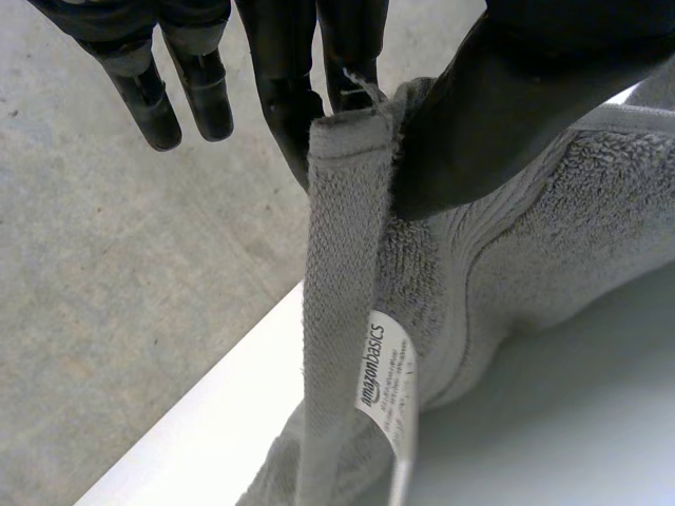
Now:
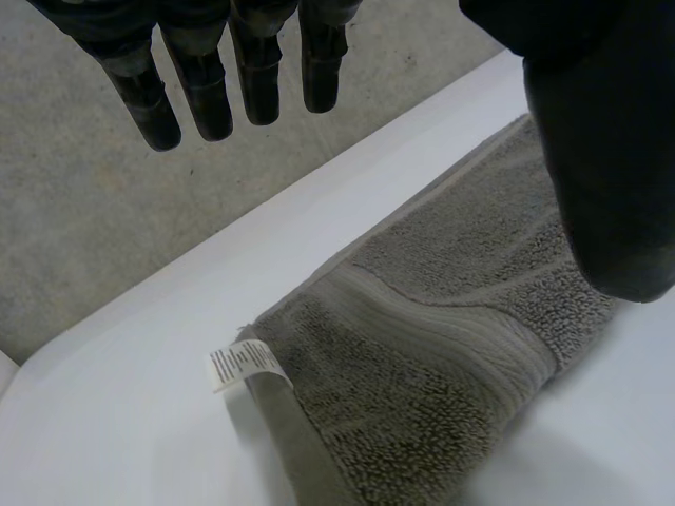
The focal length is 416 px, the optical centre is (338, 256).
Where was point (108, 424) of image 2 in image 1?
out of view
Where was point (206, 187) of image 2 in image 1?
[171, 352]
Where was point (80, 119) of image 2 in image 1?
[47, 319]
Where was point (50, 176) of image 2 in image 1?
[18, 379]
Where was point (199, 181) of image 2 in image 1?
[164, 349]
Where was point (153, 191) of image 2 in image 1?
[121, 368]
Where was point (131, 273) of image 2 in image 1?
[106, 455]
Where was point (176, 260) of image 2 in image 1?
[151, 430]
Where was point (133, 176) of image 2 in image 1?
[101, 359]
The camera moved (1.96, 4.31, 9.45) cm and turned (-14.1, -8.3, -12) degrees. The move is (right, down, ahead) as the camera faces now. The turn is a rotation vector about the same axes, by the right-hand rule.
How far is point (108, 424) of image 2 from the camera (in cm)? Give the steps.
Match in image 1: out of view, so can't triangulate
Depth: about 34.0 cm
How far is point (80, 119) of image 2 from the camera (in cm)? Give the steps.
Match in image 1: (47, 319)
Lens distortion: small
Without the rotation = (47, 319) rotated by (14.1, 8.3, 12) degrees = (131, 164)
Shift in x = 131 - 80 = 51 px
Pixels from centre = 131 - 338 = -207 px
Depth = (focal length * move right - pixels from centre * move ahead) / shift = (416 * 1.96 - (-207) * 9.45) / 51 = (815.36 - (-1956.15)) / 51 = 2771.51 / 51 = 54.3 cm
